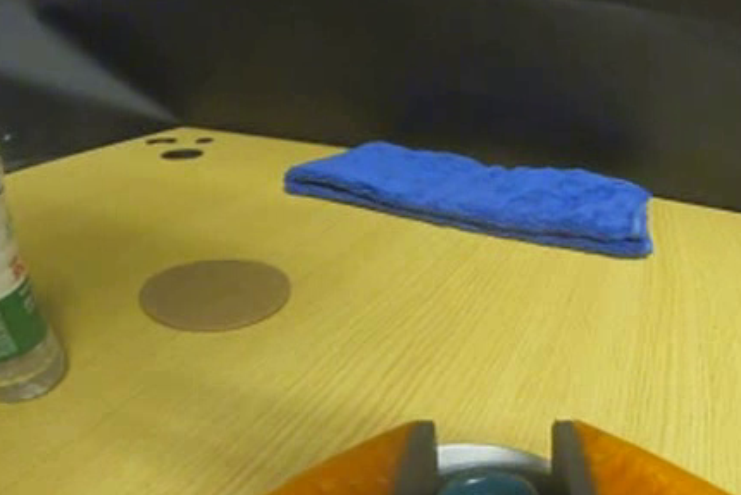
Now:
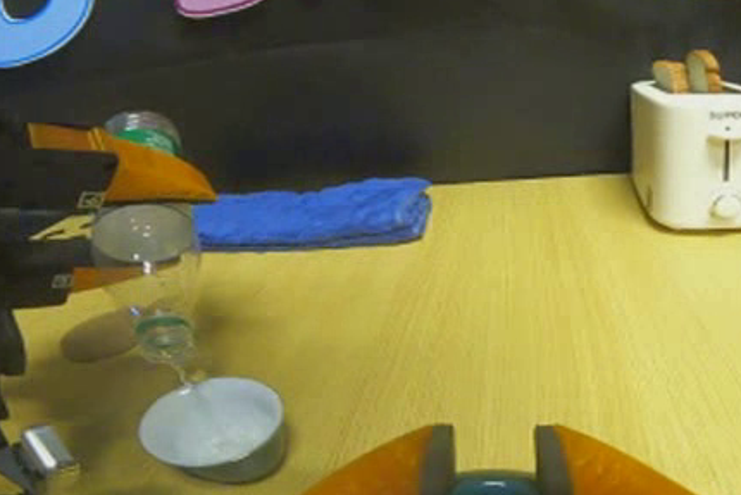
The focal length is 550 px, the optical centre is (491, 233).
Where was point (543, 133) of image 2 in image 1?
out of view
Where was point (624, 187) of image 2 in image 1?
out of view
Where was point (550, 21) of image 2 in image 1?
out of view
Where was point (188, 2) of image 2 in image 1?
out of view
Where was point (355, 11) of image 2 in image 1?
out of view
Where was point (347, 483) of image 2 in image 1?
on the gripper
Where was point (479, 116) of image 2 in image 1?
out of view
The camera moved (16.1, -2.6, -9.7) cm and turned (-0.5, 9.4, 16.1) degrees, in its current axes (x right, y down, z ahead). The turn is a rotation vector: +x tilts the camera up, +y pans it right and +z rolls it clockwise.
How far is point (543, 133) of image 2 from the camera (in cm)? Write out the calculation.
In image 1: out of view, so can't triangulate
Estimated depth ≈ 71.8 cm
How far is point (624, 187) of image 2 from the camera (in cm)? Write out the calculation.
In image 1: out of view, so can't triangulate
Estimated depth ≈ 72.4 cm
